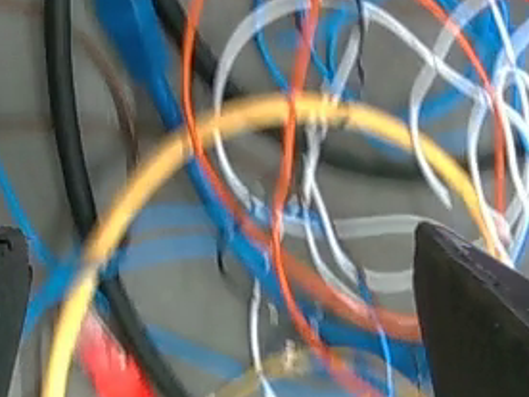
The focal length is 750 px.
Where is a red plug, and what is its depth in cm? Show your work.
Position in the image: (115, 376)
Endpoints: (95, 394), (134, 366)
Span in the image = √((134 - 95)² + (394 - 366)²) = 48 px
Real span ≈ 1.3 cm
Distance from the camera = focal length × real span / span in the image = 750 × 1.3 / 48 = 20.3 cm
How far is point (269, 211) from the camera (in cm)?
23.8
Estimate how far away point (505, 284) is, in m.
0.110
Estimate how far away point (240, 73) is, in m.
0.229
